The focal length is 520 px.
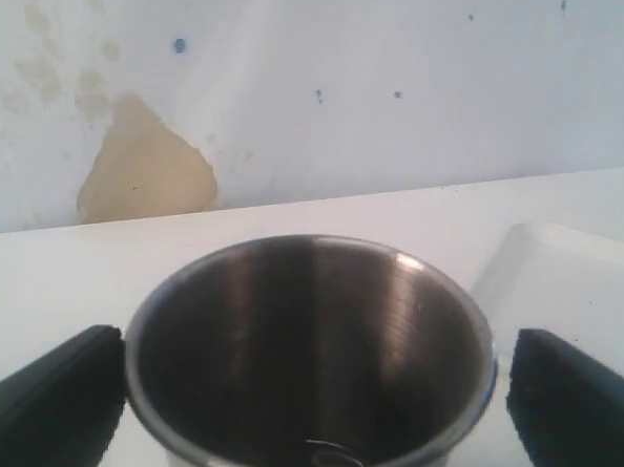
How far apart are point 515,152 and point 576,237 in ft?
0.391

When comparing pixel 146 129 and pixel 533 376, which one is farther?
pixel 146 129

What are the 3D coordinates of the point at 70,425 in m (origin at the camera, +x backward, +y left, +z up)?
(-0.097, 0.044, -0.035)

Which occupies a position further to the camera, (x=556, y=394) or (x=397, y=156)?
(x=397, y=156)

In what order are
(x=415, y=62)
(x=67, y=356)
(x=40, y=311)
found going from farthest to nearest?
(x=415, y=62), (x=40, y=311), (x=67, y=356)

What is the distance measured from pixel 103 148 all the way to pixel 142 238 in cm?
7.7

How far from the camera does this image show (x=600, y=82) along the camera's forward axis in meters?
0.504

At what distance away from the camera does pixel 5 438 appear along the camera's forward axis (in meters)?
0.077

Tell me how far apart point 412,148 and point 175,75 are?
22.0 centimetres

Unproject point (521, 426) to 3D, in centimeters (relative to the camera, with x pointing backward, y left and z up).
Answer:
(-11.5, -4.5, -4.2)

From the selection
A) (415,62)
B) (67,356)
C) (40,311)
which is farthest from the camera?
(415,62)

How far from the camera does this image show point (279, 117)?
424mm

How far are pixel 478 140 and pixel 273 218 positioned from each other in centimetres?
21.2

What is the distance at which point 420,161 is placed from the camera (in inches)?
19.24

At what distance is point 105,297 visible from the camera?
0.349 m

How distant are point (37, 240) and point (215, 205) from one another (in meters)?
0.141

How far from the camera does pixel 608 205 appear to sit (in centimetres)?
50.1

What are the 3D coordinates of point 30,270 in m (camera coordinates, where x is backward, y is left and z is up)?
(-0.376, 0.202, -0.026)

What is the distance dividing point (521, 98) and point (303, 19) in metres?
0.228

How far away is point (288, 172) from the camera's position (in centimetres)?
45.3

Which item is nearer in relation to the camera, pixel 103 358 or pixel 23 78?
pixel 103 358

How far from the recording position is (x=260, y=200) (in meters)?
0.459

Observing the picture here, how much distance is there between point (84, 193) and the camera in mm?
408
